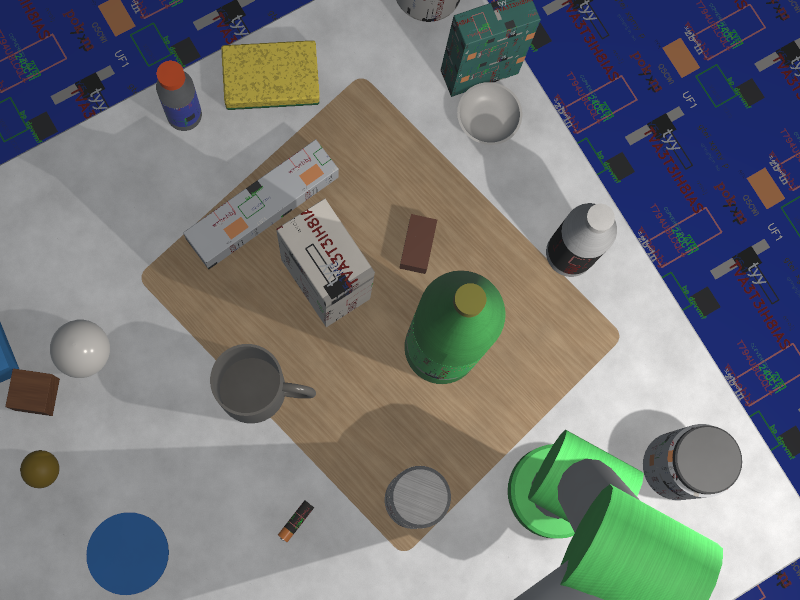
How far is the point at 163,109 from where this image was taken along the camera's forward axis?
147.6 cm

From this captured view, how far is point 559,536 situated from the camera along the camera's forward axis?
4.669ft

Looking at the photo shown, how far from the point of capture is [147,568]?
4.658 feet

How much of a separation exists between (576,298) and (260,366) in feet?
1.265

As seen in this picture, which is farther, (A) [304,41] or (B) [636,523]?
(A) [304,41]

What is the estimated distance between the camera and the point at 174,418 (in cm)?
145.6

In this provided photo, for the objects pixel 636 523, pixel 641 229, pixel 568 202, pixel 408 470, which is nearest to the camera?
pixel 636 523

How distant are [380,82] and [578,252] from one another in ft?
1.124

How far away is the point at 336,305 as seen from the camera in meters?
1.385

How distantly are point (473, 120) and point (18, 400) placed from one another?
629 mm

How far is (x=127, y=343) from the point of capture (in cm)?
146.9

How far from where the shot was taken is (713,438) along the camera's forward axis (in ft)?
4.429

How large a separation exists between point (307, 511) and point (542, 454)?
0.276 meters

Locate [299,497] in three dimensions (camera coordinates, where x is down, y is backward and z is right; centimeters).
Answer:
(22.8, -144.8, -11.6)

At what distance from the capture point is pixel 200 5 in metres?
2.496

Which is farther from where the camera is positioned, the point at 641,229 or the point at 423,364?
the point at 641,229

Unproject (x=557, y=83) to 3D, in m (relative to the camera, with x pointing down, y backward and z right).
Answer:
(-0.432, -2.508, 0.314)
